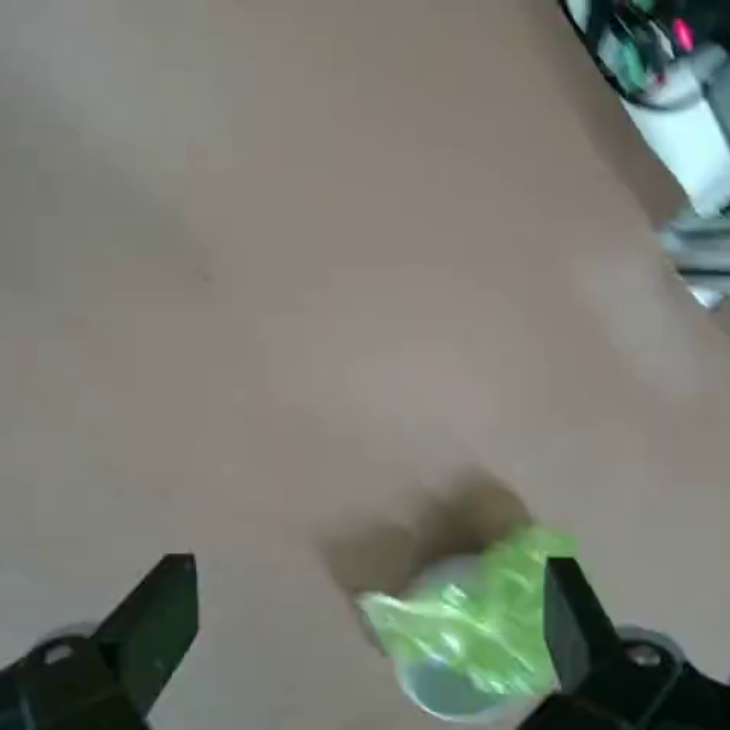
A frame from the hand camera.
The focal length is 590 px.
From the jaws, how far left or right is the lettuce at pixel x=488, y=615? [centimeters]
6.1 centimeters to the right

Find how much the lettuce at pixel x=488, y=615 is above or below the end effector axis, per the wrist camera. [centimeters]
14.2 centimeters down

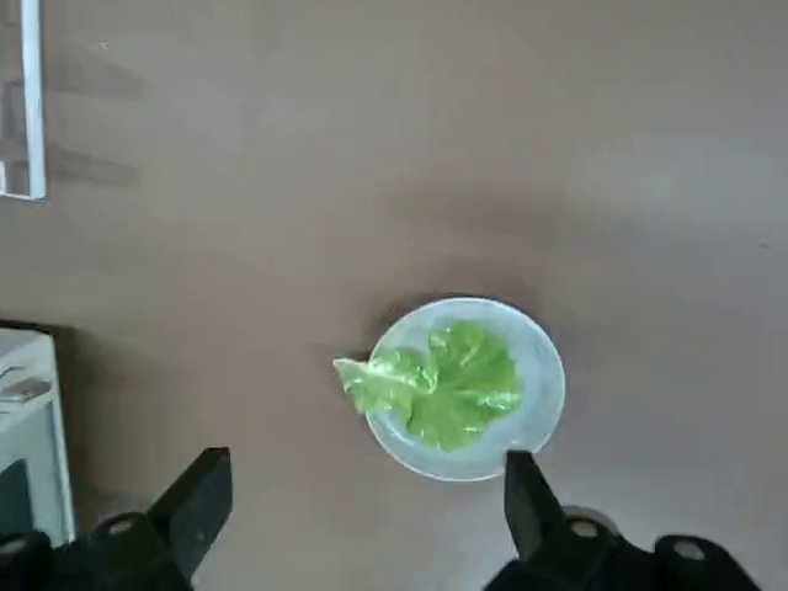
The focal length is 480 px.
From the jaws, how far left or right is the plate at pixel x=538, y=383? [centimeters]
13.5 centimeters to the right

